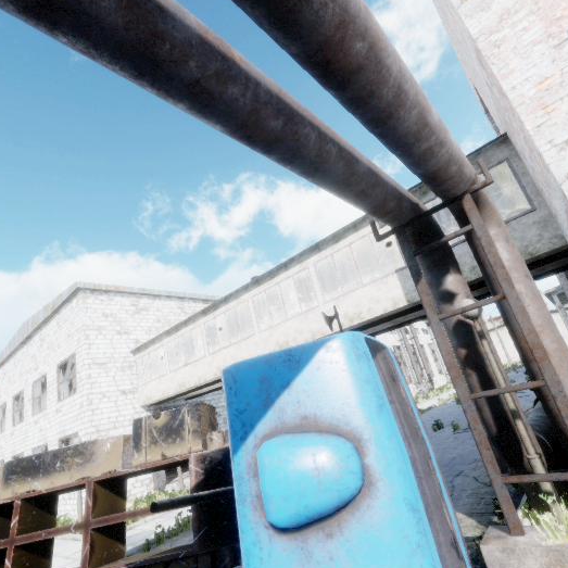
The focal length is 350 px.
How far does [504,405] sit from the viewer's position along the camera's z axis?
5028 millimetres

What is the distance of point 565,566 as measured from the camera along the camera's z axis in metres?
3.59

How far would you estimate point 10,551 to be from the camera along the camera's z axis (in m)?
5.88

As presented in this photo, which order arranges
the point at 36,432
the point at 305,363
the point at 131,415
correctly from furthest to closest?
1. the point at 36,432
2. the point at 131,415
3. the point at 305,363

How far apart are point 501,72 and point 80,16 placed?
5.75 metres

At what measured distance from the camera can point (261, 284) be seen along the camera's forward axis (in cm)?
1363

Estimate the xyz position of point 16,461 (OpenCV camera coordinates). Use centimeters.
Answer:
(-529, 350, 684)

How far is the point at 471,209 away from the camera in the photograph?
15.7ft

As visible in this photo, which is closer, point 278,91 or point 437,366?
point 278,91

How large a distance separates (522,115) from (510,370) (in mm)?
57881

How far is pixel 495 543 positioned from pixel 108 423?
17.6 metres

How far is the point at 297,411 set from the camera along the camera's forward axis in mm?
3802

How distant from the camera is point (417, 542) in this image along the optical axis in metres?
3.13

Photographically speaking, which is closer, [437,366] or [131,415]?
[131,415]

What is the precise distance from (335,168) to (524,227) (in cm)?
681

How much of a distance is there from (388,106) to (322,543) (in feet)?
13.1

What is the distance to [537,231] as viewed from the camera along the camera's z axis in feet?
26.4

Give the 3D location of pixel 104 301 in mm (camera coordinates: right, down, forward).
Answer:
(-10020, 969, 19396)

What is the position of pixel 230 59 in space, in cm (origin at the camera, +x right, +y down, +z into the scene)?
(-38, -162, 252)

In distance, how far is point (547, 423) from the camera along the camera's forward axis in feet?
22.0

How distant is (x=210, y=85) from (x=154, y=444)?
6.08 meters

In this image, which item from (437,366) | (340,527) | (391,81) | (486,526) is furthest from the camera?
(437,366)

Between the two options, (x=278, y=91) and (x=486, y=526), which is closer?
(x=278, y=91)
